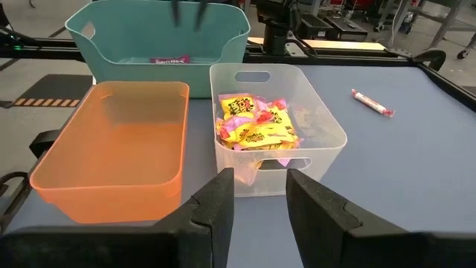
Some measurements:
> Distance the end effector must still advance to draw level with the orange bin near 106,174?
About 16 centimeters.
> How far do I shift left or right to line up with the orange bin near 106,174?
Left by 17 centimeters.
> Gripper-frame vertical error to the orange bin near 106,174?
Down by 9 centimeters.
